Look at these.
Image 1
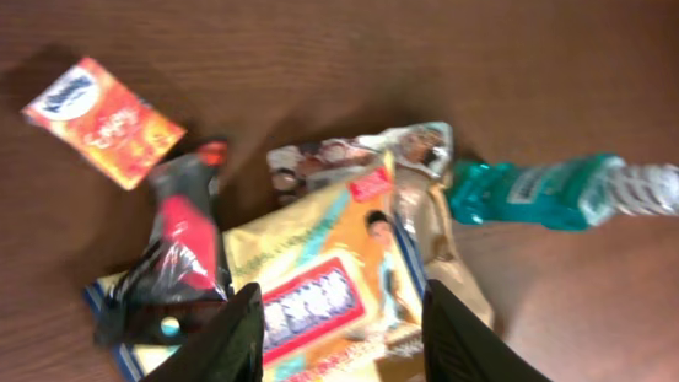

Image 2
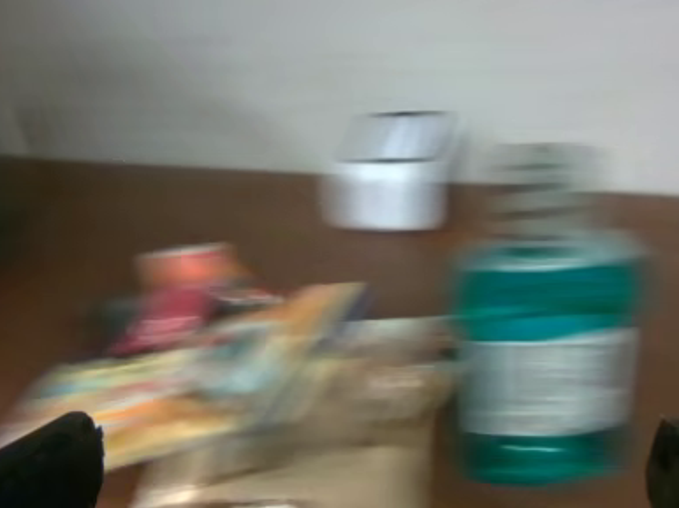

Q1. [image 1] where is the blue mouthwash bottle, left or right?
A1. Right

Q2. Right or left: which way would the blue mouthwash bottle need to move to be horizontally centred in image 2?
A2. Left

